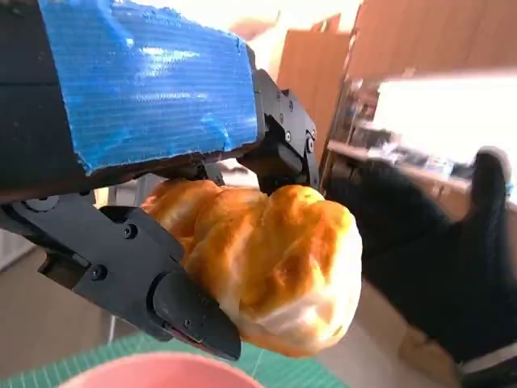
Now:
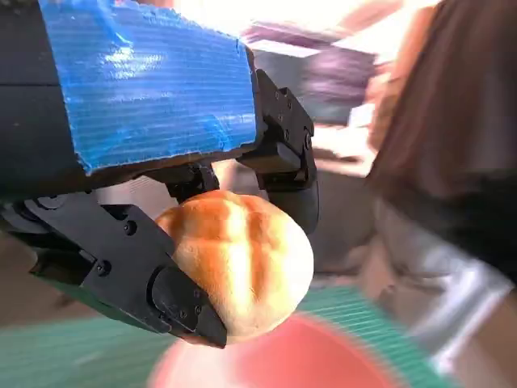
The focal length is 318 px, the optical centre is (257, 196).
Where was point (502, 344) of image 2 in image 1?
[385, 323]
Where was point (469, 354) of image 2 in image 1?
[362, 338]
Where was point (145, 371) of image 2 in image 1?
out of view
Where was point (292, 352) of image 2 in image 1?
out of view
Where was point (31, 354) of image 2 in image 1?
out of view
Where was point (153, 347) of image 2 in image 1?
out of view
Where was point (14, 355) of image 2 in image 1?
out of view
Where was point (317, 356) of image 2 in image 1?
out of view
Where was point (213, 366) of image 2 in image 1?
out of view
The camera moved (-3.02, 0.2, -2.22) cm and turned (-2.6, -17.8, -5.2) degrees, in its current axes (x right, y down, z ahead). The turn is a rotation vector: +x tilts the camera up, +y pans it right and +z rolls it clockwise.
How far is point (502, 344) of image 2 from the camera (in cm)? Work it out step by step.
In image 1: (385, 323)
Lens distortion: small
With the camera's turn undone = (385, 323) rotated by (2.6, 17.8, 5.2) degrees = (502, 347)
Parallax in y = 347 - 344 = 3 px, too small to triangulate
Estimated depth ~ 162.0 cm
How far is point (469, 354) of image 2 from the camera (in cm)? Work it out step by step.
In image 1: (362, 338)
Lens distortion: small
With the camera's turn undone = (362, 338) rotated by (2.6, 17.8, 5.2) degrees = (469, 357)
Parallax in y = 357 - 354 = 3 px, too small to triangulate
Estimated depth ~ 151.6 cm
